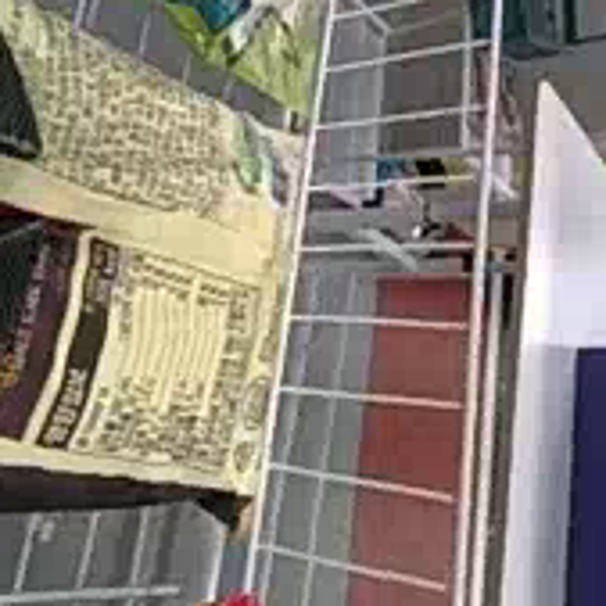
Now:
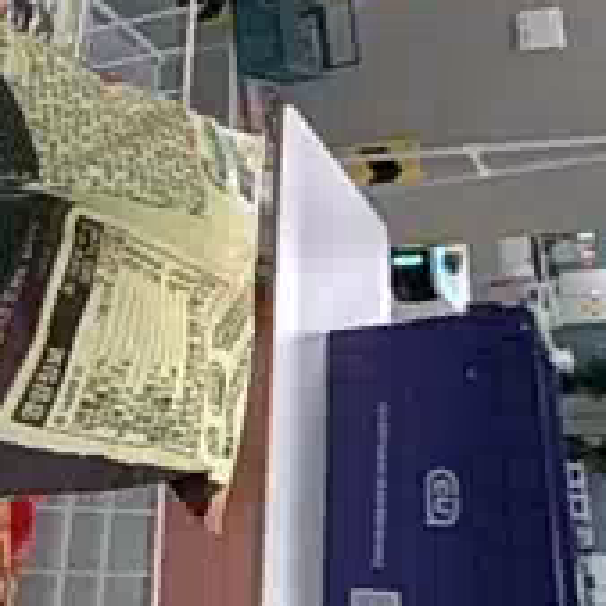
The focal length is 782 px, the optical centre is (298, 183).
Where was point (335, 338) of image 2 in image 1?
[584, 357]
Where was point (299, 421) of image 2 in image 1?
[542, 450]
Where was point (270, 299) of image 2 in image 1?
[514, 307]
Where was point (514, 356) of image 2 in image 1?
out of view
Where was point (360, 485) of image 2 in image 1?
out of view
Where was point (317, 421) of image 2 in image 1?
[561, 451]
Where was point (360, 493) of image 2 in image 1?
out of view
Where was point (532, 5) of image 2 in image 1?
out of view
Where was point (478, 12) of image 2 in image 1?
out of view
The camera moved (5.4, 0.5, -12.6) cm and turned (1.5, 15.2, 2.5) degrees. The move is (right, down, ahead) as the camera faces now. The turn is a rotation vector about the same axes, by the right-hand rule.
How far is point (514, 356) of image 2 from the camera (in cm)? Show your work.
Same point in image 1: out of view, so can't triangulate
Depth ~ 110.2 cm
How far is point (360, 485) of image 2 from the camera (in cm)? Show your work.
Same point in image 1: out of view, so can't triangulate
Depth ~ 113.3 cm
